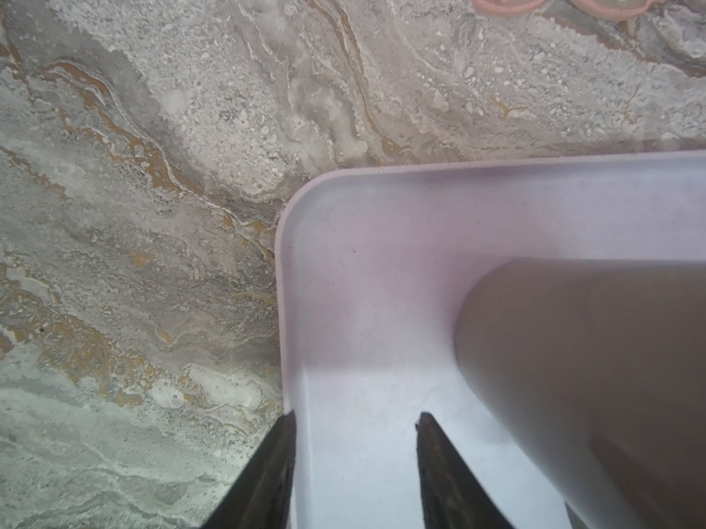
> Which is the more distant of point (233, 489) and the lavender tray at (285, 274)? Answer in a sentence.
I think the lavender tray at (285, 274).
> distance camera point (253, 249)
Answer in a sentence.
I'd say 152mm.
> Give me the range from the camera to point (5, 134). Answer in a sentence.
It's 148mm away.
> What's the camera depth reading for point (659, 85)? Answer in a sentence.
It's about 154mm away.
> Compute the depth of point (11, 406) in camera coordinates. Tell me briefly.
152mm from the camera.
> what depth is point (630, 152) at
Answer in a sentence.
That's 155mm.
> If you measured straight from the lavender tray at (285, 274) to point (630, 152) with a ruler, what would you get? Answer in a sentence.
It's about 190mm.
